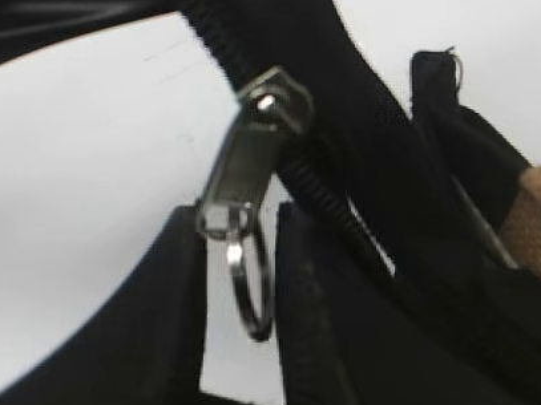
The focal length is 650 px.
The zipper located at (254,154) lies roughly 2.6 centimetres from the fingertips.
